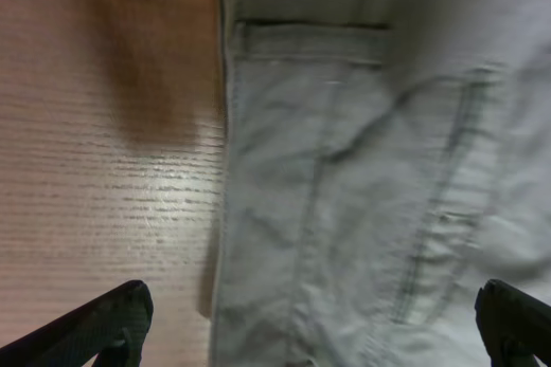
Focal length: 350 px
Would moving the gripper 0.2 m in its pointing direction leave it still before the grey cloth seen at (439, 151)? Write 1 for yes and 0 for no.
=> 0
In this wrist-cam shot, is the grey cloth seen at (439, 151) right of the fingers? Write 1 for yes and 0 for no.
=> 1
wrist camera vertical offset from the gripper's centerline to the grey cloth seen at (439, 151)
I need it in m.
=> 0.009 up
